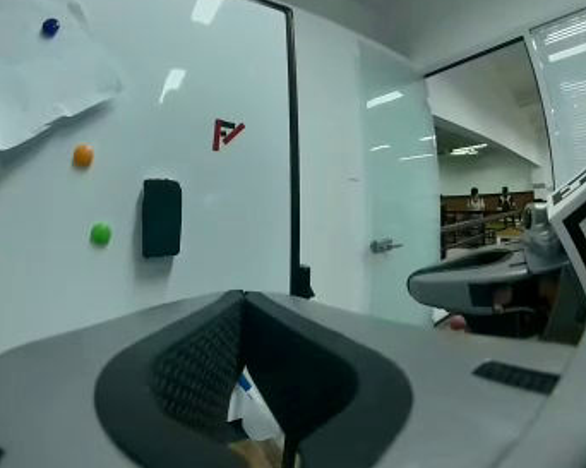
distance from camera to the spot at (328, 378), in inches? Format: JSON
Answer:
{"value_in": 3.1}
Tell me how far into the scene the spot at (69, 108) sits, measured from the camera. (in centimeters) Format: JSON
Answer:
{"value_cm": 25.1}
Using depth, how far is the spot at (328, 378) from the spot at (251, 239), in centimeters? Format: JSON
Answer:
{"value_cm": 39.5}
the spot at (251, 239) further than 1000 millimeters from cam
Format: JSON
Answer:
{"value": false}
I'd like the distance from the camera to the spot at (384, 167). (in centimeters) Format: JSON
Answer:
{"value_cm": 173.6}
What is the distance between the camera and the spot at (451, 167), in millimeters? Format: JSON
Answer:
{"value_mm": 3252}
